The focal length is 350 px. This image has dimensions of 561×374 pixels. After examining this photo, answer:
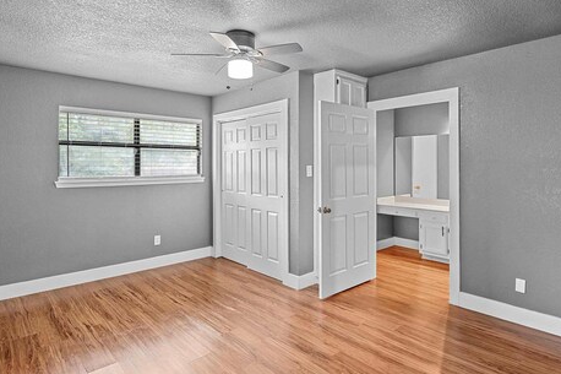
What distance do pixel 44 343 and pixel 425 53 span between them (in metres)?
4.24

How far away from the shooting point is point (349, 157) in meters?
4.03

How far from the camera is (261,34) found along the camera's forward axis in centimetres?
288

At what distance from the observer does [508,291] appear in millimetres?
3278

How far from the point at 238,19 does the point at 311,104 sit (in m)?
1.85

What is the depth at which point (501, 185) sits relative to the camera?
129 inches

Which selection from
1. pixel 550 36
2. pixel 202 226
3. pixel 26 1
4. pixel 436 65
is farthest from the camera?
pixel 202 226

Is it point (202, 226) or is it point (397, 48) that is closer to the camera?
point (397, 48)

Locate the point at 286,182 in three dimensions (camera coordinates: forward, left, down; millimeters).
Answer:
(4293, -68, -68)

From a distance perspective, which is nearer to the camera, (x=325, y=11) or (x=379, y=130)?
(x=325, y=11)

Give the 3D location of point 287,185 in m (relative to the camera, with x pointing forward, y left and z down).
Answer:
(4.27, -0.08, -0.02)

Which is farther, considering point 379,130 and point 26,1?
point 379,130

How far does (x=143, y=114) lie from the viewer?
4.83 m

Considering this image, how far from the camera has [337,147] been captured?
3.87 metres

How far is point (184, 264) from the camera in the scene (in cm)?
524

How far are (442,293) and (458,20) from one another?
2.84 metres

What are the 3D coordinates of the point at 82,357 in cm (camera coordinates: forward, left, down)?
(280, 149, 128)

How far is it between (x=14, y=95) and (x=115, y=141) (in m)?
1.16

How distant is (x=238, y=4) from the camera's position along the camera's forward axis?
7.65ft

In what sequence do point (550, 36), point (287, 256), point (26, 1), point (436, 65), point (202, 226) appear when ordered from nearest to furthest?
1. point (26, 1)
2. point (550, 36)
3. point (436, 65)
4. point (287, 256)
5. point (202, 226)

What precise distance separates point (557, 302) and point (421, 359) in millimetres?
1376

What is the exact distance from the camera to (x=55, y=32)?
114 inches

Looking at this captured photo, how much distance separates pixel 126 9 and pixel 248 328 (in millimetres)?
2736
